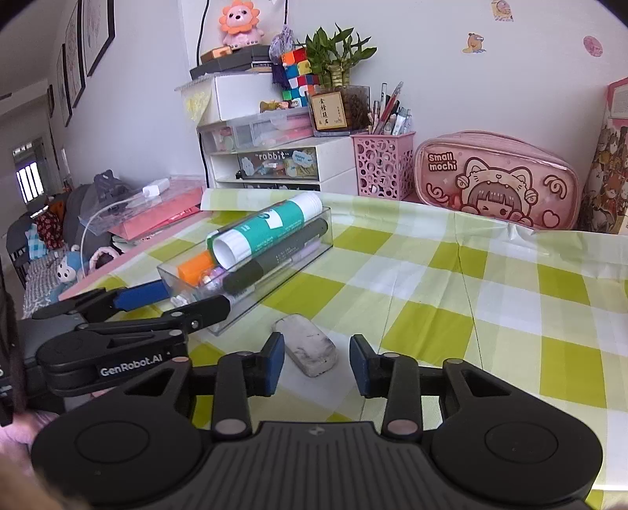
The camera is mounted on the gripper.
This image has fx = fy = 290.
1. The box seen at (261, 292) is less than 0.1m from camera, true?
no
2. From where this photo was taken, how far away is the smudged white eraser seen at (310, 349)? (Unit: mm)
177mm
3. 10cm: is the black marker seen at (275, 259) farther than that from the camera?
yes
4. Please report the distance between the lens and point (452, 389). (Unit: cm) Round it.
7cm
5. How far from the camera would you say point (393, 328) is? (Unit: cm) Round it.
20cm
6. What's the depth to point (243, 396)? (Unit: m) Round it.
0.07m
